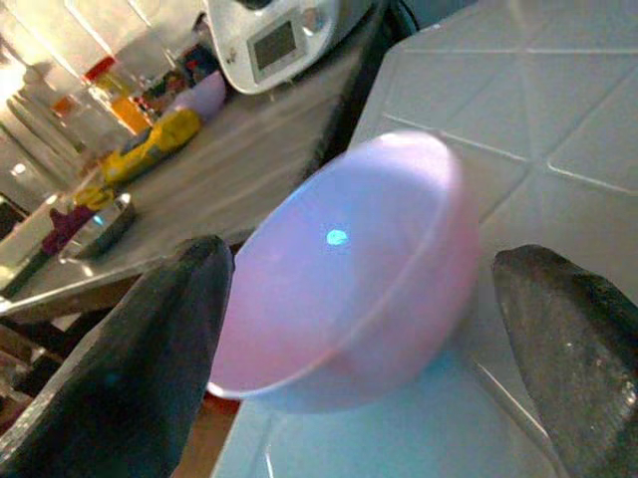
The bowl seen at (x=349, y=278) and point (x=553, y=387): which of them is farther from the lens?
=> the bowl seen at (x=349, y=278)
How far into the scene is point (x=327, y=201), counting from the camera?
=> 238 millimetres
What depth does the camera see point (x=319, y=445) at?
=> 181 millimetres
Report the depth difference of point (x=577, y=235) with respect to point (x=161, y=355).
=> 118 millimetres
